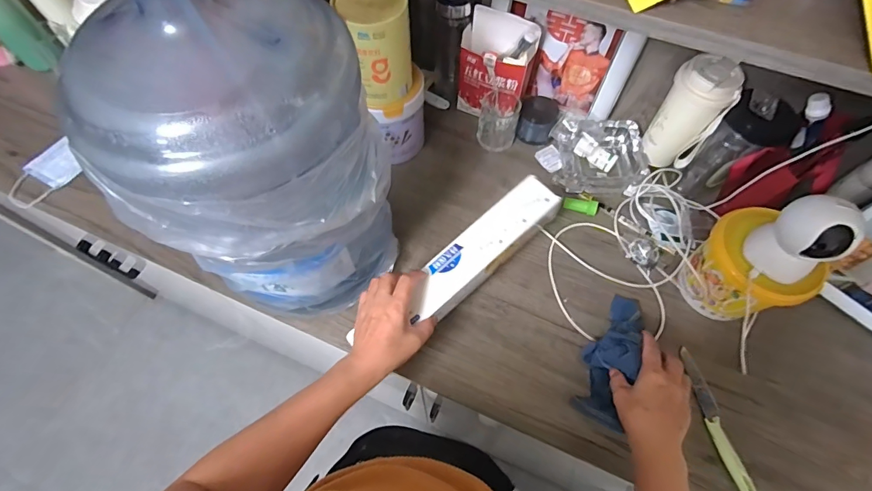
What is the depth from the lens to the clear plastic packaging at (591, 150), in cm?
73.7
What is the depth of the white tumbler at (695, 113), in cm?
66.0
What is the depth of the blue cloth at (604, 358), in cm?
56.5
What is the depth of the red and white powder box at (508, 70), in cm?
72.8
